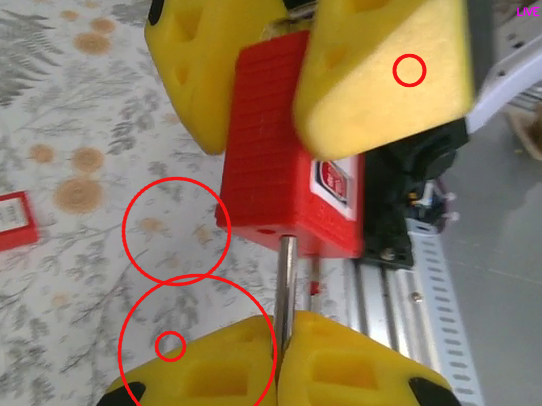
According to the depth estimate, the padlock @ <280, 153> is 8.0 centimetres from the camera.
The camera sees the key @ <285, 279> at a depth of 8.1 centimetres.
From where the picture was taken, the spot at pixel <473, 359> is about 39.8 centimetres away.
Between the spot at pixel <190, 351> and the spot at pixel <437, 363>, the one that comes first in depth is the spot at pixel <190, 351>.
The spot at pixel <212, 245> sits 37.3 centimetres from the camera.
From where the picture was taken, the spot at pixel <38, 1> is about 48.1 centimetres away.
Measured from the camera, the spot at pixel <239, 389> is 7.1 centimetres away.
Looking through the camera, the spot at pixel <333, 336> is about 8.0 centimetres away.
